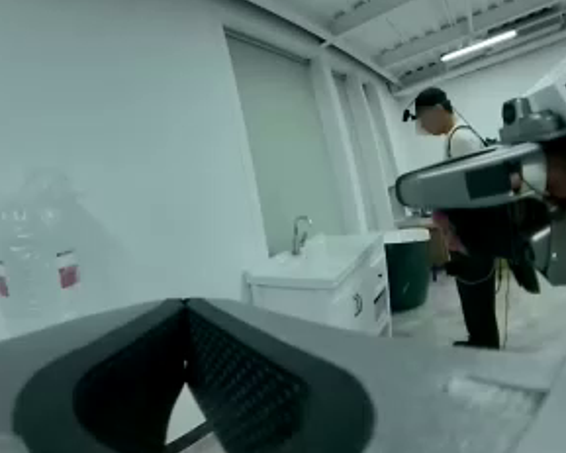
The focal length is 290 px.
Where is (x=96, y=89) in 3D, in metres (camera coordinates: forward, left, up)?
(1.017, 0.797, 0.589)

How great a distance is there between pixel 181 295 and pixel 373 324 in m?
1.256

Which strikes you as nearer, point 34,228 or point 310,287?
point 34,228

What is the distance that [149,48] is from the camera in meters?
1.250

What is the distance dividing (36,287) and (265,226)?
1.606 m

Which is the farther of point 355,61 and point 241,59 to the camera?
point 355,61

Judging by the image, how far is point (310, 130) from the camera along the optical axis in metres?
2.820

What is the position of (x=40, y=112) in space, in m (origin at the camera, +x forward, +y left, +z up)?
(0.816, 0.923, 0.409)

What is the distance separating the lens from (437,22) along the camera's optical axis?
3.430 m

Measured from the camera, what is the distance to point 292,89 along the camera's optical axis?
8.761 feet

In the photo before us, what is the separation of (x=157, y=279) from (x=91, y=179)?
54.1 cm

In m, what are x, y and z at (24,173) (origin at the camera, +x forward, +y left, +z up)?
(0.789, 0.922, 0.146)

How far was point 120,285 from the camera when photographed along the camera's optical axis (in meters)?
1.121

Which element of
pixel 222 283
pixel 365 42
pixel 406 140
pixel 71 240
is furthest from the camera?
pixel 406 140

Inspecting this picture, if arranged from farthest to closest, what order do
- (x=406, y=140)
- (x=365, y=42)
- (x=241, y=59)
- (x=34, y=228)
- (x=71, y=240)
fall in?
(x=406, y=140) > (x=365, y=42) > (x=241, y=59) > (x=71, y=240) > (x=34, y=228)

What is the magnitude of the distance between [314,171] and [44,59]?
2.345 metres

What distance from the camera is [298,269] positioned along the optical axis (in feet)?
5.591

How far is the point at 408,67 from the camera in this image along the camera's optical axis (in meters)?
4.649

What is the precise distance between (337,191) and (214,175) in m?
1.813

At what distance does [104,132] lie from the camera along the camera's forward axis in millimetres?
1057

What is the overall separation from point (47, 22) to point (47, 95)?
1.249 ft

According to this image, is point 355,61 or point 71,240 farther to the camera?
point 355,61

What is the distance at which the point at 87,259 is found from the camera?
3.290ft
